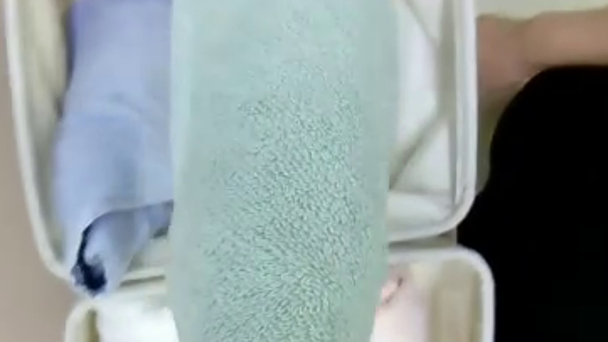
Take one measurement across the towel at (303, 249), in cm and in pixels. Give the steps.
True size ≈ 4.9 cm
Endpoints: (172, 248), (386, 251)
Apparent size = √((386 − 172)² + (251 − 248)²) = 214 px
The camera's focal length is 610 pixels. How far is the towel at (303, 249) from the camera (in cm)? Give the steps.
Depth = focal length × true size / apparent size = 610 × 4.9 / 214 = 14.0 cm
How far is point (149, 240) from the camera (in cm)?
37.1
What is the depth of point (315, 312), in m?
0.123
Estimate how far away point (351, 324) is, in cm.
12.7
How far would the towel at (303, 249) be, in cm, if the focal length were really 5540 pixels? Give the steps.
Depth = focal length × true size / apparent size = 5540 × 4.9 / 214 = 126.9 cm
